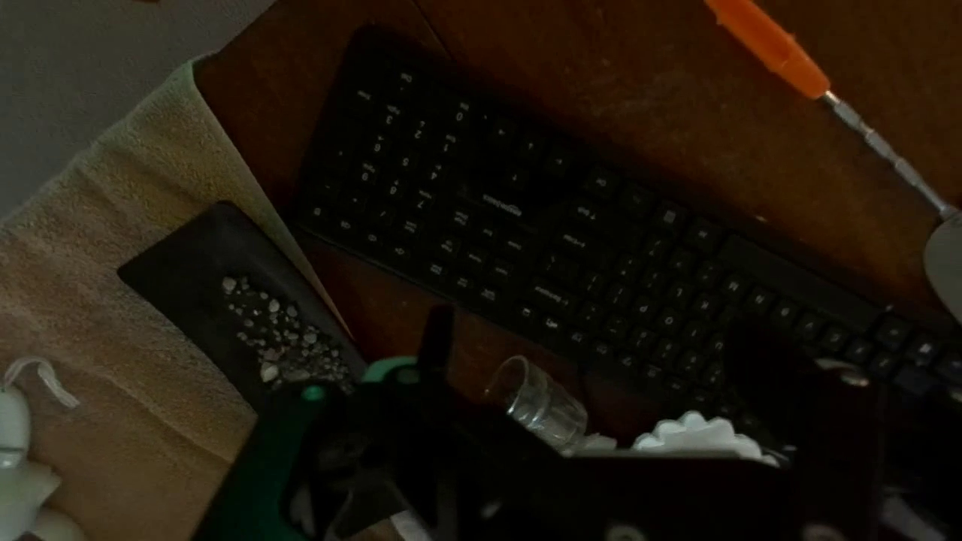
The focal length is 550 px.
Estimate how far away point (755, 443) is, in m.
0.363
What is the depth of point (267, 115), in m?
0.356
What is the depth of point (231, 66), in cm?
34.7
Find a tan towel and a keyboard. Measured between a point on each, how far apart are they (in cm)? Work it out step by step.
Tan towel: pixel (141, 448), depth ≈ 45.1 cm
Keyboard: pixel (452, 188), depth ≈ 34.3 cm
Difference in the image plane ≈ 32.6 cm
Depth difference = 45.1 - 34.3 = 10.8 cm
Total distance = sqrt(difference in the image plane^2 + depth difference^2) = sqrt(32.6^2 + 10.8^2) = 34.3 cm
